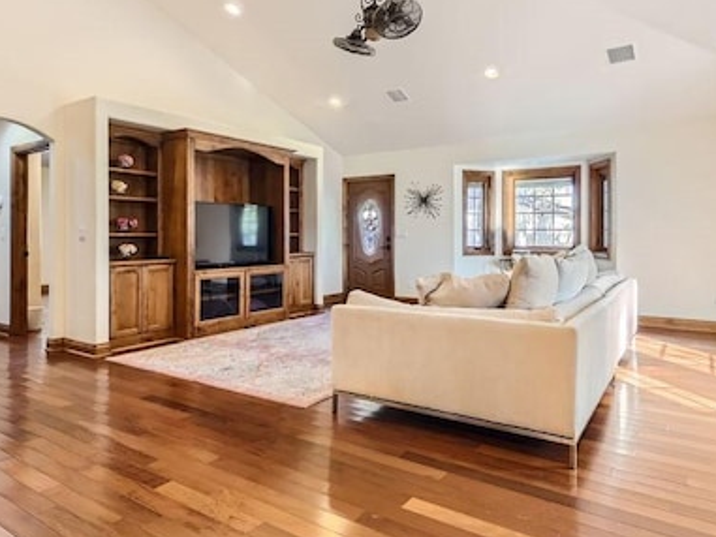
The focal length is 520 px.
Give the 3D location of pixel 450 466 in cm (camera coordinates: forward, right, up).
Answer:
(257, 46, -97)

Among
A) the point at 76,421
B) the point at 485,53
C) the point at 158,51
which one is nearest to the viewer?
the point at 76,421

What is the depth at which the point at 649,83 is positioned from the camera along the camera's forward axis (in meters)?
5.09

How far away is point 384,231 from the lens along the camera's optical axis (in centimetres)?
834

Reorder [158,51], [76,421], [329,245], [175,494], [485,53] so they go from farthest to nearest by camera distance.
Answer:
[329,245] > [158,51] > [485,53] > [76,421] > [175,494]

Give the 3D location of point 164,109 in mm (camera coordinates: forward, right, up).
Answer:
(6290, -2252, 1894)

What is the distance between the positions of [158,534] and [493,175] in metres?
6.57

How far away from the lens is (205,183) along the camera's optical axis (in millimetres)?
6857

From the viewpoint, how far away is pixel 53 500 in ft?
7.86

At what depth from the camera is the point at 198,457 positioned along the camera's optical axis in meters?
2.80

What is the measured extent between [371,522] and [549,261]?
1.83 m

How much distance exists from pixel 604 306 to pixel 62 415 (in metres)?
3.46

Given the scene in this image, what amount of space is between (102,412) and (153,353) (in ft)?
5.67

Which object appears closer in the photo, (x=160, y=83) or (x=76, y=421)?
(x=76, y=421)

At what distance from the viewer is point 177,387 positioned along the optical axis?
13.4 feet

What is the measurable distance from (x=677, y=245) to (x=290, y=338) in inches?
179

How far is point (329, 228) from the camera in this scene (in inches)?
338

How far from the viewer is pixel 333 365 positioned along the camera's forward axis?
3352 mm

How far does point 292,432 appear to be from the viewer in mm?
3092

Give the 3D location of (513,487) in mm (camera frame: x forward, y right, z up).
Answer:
(2338, 713, -982)

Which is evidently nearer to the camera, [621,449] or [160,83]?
[621,449]

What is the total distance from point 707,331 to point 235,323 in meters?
5.41
